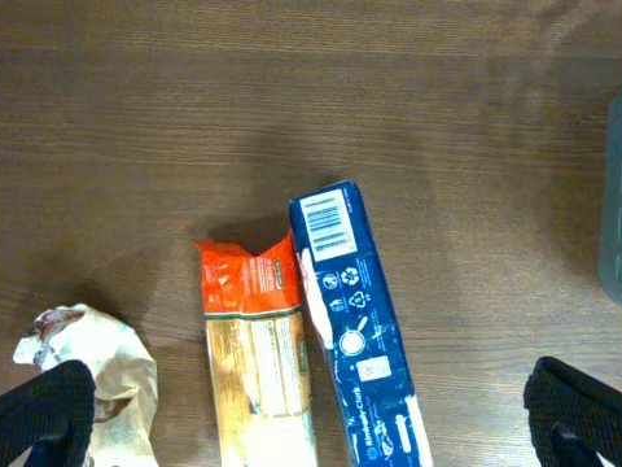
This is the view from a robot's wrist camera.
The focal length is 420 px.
Q1. On which side of the crinkled pale packet seen at (77, 332), left or right as the camera sees it, should a brace go so it doesn't tip when the gripper pulls it sideways?
A1. right

Q2. Would a small rightward shift of the gripper, as seen by the wrist camera, take it toward or away from the crinkled pale packet seen at (77, 332)?
A2. away from

